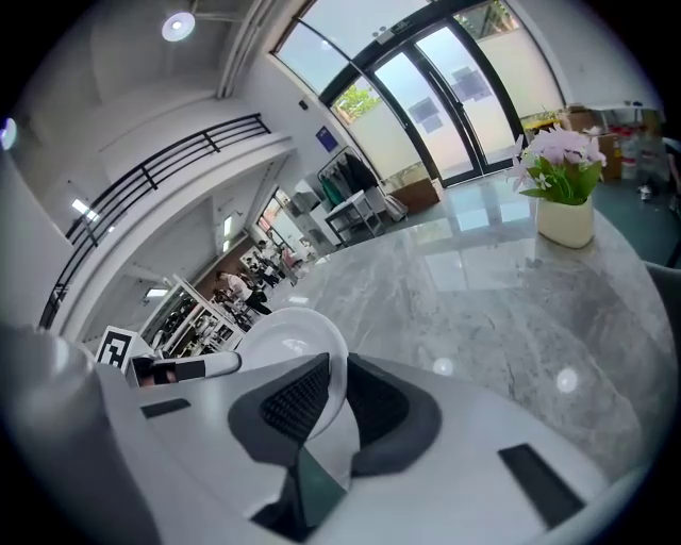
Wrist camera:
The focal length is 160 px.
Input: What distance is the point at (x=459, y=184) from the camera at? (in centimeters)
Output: 208.8
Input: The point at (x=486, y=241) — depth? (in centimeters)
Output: 28.6
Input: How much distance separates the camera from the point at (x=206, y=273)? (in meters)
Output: 4.323
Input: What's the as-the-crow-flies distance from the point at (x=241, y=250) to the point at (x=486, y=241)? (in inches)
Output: 232.3
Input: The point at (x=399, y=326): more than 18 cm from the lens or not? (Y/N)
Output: Y
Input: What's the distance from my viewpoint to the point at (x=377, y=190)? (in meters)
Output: 2.565
